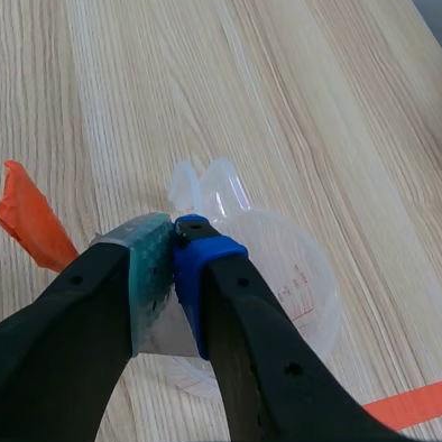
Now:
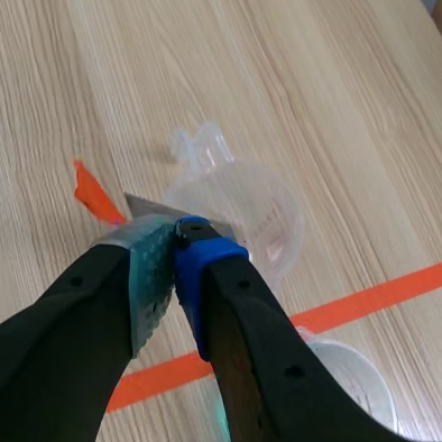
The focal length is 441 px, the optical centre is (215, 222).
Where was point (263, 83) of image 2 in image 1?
[284, 131]
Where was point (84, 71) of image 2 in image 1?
[78, 93]
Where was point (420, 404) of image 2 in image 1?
out of view
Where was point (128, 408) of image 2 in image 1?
out of view
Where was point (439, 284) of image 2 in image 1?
out of view
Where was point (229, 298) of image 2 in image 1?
on the gripper
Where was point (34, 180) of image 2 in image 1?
out of view
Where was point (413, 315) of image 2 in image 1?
out of view
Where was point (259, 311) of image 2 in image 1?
on the gripper
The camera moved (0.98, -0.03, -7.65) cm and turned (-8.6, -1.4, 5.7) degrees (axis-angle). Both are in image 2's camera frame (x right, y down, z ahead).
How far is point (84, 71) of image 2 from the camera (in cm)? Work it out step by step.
Match in image 1: (78, 93)
Lens distortion: small
With the camera's turn undone = (78, 93) rotated by (8.6, 1.4, -5.7) degrees = (66, 34)
Shift in y = 34 − 71 = -37 px
Pixels from centre = 34 − 222 = -188 px
Depth = (focal length × move down − pixels from centre × move ahead) / shift = (441 × (-0.03) − (-188) × (-7.65)) / (-37) = (-13.23 − 1438.2) / (-37) = -1451.43 / (-37) = 39.2 cm
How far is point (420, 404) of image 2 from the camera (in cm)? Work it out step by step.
Match in image 1: out of view, so can't triangulate
Depth ≈ 35.4 cm
